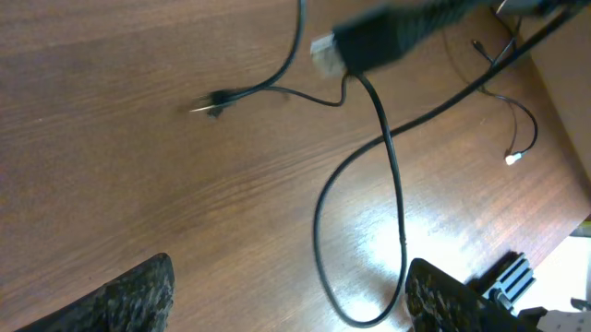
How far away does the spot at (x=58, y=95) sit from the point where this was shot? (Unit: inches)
Roughly 14.2 inches

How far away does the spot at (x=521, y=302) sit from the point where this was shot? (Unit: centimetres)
Roughly 55.0 centimetres

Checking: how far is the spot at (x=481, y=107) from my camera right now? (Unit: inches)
Roughly 25.1 inches

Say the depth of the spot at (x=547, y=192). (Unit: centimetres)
Roughly 66.7 centimetres

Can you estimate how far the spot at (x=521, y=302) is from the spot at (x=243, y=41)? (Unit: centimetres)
Roughly 67.5 centimetres

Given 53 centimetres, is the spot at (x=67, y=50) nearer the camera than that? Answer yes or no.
Yes

